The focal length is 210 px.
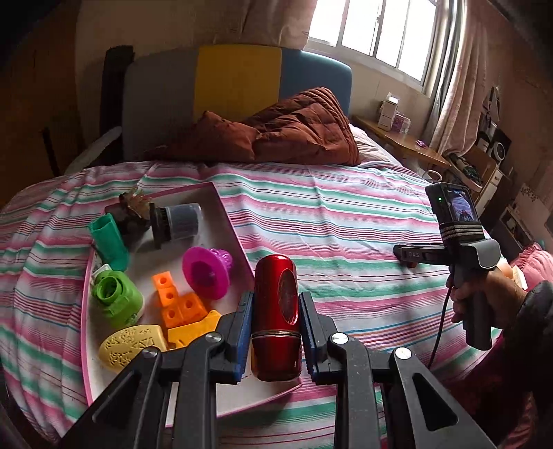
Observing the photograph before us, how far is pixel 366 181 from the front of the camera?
46.1 centimetres

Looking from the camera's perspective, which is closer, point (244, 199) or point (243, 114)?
point (244, 199)

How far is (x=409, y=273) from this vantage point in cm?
28.5

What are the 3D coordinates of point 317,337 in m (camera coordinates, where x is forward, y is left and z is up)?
(0.077, -0.017, -0.038)

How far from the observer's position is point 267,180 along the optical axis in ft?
1.302

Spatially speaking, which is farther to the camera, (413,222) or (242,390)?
(413,222)

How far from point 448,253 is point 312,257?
0.177 meters

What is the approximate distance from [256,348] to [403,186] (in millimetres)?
592

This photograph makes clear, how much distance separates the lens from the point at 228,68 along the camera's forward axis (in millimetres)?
679

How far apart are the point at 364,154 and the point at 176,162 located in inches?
21.45

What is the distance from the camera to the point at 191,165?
16.04 inches

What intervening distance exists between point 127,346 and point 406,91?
6.099 ft

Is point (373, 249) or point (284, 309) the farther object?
point (373, 249)

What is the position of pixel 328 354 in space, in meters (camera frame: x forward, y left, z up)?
(0.071, -0.020, -0.043)

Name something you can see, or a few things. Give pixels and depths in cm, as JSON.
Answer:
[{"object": "shiny red cylinder", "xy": [275, 313], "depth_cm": 9.5}, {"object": "brown quilt", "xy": [277, 135], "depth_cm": 43.0}, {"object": "magenta disc", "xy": [206, 273], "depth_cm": 19.9}, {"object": "green cap", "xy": [116, 301], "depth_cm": 15.1}]

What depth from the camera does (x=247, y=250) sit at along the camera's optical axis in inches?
10.32

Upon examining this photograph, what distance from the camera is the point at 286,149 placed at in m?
0.435

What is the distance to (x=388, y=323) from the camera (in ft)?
0.714
